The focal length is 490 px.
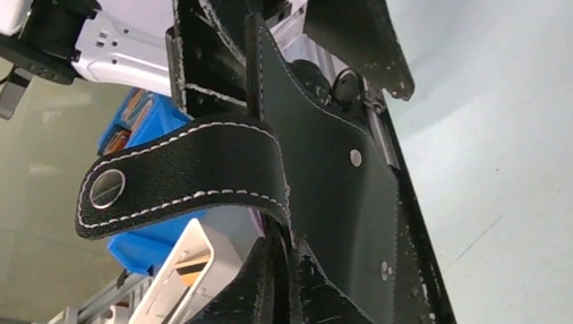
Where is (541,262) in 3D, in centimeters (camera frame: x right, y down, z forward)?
(20.8, 8.2, 39.0)

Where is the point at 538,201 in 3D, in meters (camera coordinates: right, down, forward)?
(0.214, 0.034, 0.411)

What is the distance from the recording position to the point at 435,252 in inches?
18.38

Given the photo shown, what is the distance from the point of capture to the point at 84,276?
1.955m

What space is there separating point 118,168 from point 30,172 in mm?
1588

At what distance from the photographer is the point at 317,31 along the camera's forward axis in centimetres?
28.6

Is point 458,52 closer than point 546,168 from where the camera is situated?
No

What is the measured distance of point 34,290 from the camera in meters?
1.927

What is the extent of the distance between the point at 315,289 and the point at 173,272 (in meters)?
0.658

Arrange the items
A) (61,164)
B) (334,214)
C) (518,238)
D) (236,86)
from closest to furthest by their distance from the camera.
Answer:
(334,214) → (236,86) → (518,238) → (61,164)

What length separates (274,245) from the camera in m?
0.120

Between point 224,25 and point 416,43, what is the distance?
1.462ft

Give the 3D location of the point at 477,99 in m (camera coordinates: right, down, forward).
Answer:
(0.193, -0.063, 0.496)

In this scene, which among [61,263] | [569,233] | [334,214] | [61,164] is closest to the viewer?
[334,214]

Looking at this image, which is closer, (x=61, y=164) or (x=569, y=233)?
(x=569, y=233)

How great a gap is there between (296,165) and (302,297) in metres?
0.066

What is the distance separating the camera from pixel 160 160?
0.102 metres

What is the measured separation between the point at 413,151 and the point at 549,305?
212mm

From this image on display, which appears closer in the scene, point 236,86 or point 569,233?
point 236,86

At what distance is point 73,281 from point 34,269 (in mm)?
177

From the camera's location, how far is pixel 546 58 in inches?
17.94

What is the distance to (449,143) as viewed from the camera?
502 millimetres

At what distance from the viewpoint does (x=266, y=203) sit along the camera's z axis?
4.10 inches
